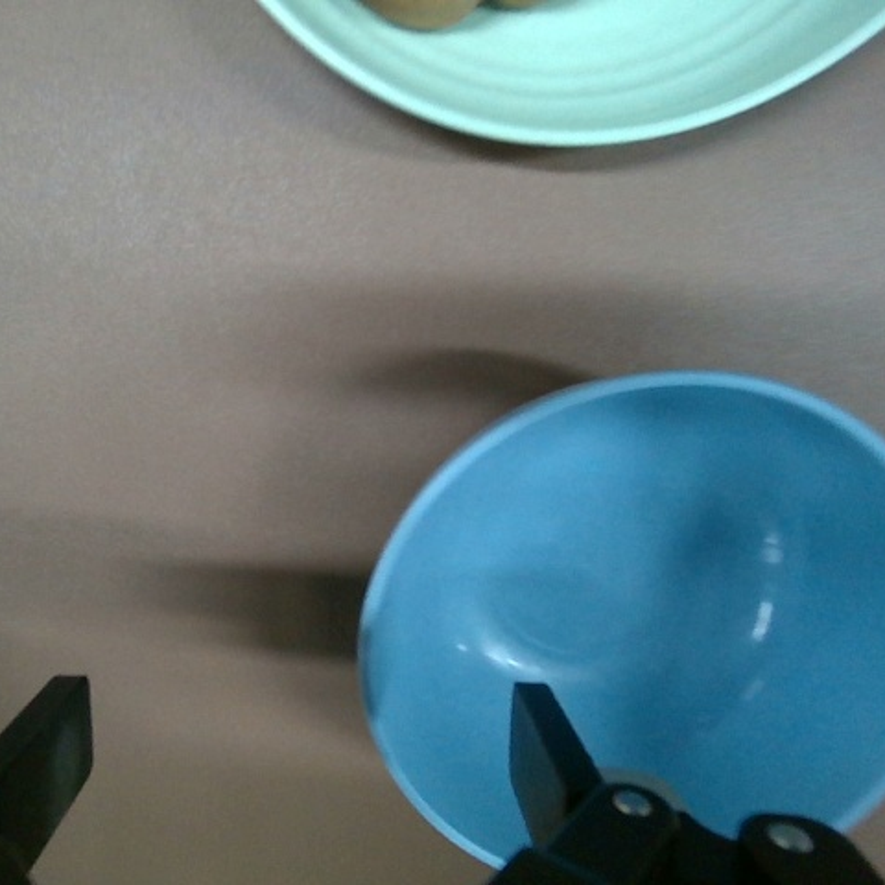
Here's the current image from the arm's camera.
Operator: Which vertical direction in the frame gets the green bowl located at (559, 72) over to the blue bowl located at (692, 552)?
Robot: down
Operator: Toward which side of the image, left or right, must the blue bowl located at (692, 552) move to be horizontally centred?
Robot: left
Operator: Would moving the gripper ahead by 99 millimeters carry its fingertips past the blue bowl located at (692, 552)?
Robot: yes
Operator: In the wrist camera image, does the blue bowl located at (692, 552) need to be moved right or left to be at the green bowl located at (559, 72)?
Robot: left
